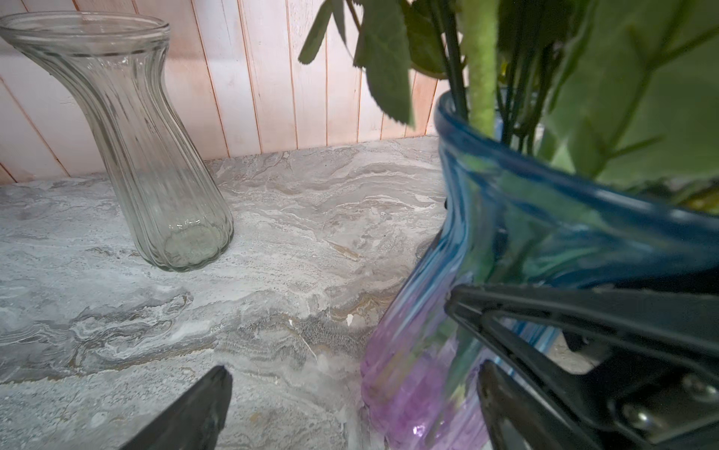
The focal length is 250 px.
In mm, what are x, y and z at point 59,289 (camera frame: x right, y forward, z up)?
(-314, 268, -58)

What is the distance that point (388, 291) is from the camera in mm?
295

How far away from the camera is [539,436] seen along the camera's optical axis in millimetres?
66

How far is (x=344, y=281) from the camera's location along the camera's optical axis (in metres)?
0.301

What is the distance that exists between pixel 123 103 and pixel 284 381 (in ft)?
0.818

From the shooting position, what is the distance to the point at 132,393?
0.685ft

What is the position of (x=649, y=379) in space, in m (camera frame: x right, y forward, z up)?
(0.091, 0.077, -0.042)

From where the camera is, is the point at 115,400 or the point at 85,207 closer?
the point at 115,400

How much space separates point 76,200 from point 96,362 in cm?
27.3

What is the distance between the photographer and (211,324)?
0.254 metres

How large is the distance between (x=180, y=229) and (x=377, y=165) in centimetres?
34.4

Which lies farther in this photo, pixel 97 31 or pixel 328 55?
pixel 328 55

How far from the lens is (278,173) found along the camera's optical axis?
44.9cm

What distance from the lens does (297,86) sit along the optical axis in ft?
1.583

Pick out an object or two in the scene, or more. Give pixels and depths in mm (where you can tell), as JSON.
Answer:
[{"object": "blue-and-purple vase", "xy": [506, 241]}, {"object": "table", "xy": [272, 233], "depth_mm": 348}, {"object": "empty clear vase", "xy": [128, 136]}]

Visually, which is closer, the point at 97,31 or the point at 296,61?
the point at 97,31

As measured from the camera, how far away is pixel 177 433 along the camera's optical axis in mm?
64

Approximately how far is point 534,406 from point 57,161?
652 millimetres
